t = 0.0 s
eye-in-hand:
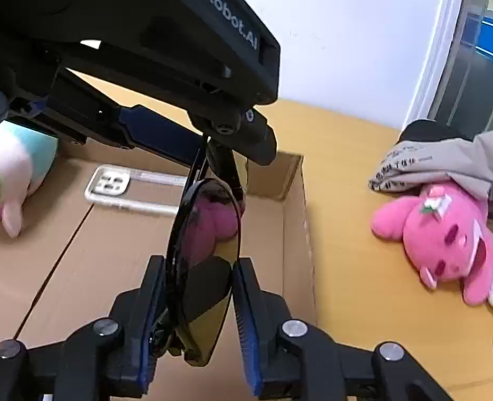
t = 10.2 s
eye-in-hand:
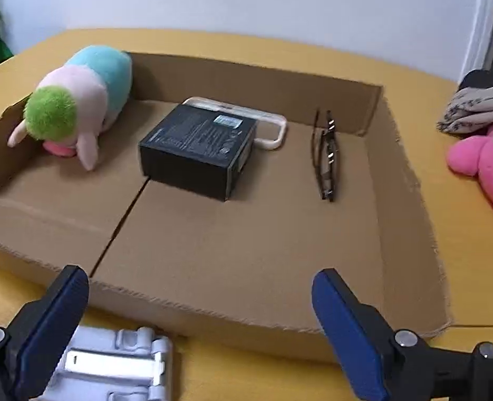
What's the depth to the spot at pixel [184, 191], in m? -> 0.336
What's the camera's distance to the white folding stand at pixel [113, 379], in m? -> 0.177
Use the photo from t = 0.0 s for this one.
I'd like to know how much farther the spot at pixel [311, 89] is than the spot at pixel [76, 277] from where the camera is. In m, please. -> 0.584
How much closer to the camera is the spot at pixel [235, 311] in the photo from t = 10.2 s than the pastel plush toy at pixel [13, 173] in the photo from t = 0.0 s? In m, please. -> 0.058
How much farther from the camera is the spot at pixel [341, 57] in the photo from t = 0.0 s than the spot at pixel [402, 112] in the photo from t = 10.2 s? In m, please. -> 0.261
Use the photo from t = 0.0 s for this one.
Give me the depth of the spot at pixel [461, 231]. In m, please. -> 0.375
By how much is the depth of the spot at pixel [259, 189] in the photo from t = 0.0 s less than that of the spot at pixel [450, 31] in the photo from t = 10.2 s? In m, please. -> 0.244
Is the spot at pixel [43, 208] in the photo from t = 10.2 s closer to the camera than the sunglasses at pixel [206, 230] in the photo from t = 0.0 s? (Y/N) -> N
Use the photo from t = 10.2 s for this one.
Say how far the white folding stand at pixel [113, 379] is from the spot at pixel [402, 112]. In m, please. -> 0.625
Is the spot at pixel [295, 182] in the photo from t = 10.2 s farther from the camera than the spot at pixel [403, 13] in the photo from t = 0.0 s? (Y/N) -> N
